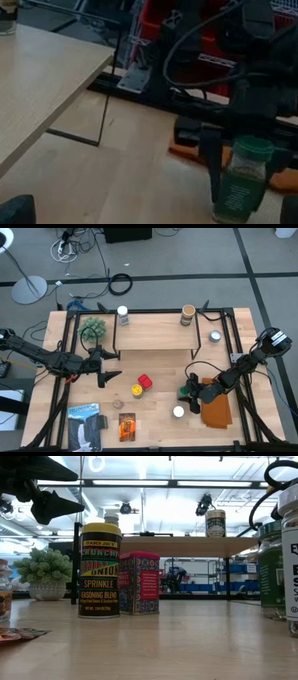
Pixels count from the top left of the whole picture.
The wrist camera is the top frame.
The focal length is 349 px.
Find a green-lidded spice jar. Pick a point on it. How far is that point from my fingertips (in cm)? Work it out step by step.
Where the fingertips would meet: at (161, 213), depth ≈ 11.0 cm
Green-lidded spice jar: at (244, 175), depth ≈ 39.7 cm
Forward = object depth − fingertip depth = 39.7 − 11.0 = 28.7 cm
Right of the fingertips ≈ 12.3 cm
Down from the fingertips ≈ 0.7 cm
Straight-line distance = √(forward² + right² + down²) = √(28.7² + 12.3² + 0.7²) = 31.2 cm
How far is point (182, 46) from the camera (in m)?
0.60
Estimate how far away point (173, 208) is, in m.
0.44
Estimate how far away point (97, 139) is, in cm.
54.6
